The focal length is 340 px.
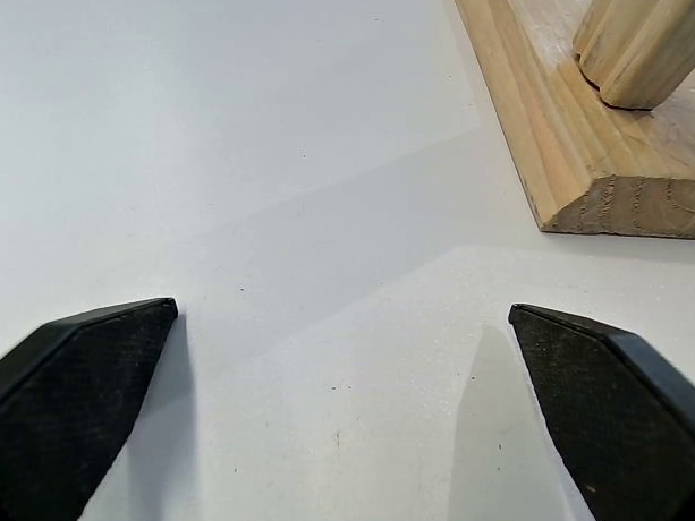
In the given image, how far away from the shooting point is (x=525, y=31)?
0.448ft

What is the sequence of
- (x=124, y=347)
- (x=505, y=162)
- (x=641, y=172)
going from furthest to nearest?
(x=505, y=162), (x=641, y=172), (x=124, y=347)

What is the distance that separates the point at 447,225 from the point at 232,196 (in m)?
0.074

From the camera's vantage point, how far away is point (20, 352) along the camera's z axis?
60 millimetres

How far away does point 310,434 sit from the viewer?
0.081 metres

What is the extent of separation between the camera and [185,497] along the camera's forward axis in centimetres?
7.3

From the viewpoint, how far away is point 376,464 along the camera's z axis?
3.09 inches

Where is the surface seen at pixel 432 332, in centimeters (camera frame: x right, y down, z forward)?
(2.5, 2.1, 9.8)

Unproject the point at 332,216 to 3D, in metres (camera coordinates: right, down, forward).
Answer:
(-0.005, -0.015, 0.117)

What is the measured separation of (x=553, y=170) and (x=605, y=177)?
0.018 m

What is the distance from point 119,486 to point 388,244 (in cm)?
9.3

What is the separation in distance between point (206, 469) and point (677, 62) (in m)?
0.153

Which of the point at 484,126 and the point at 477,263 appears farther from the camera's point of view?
the point at 484,126

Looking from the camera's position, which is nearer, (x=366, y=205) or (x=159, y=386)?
(x=159, y=386)

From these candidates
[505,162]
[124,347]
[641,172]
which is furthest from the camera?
[505,162]

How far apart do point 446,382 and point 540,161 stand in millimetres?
83

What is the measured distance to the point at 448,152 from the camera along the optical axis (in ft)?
0.454

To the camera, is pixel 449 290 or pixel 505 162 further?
pixel 505 162

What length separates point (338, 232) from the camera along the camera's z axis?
11.4 centimetres

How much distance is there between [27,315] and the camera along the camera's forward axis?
0.301 feet

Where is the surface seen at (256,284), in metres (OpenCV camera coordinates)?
(-0.027, 0.007, 0.102)

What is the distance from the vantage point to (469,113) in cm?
15.3
